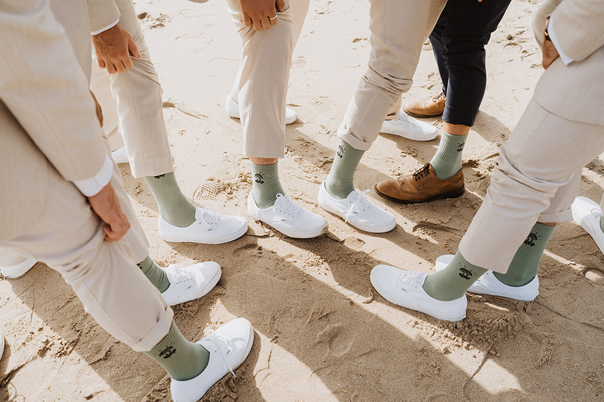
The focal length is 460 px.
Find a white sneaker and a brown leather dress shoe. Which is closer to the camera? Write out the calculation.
White sneaker: pixel (495, 283), depth ≈ 127.5 cm
Brown leather dress shoe: pixel (421, 186), depth ≈ 156.7 cm
Comparison: 127.5 < 156.7
Closer: white sneaker
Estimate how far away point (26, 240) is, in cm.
69.0
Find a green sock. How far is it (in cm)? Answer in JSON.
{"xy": [179, 355], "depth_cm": 98.9}
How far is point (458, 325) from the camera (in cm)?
122.1
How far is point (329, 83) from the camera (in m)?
2.201
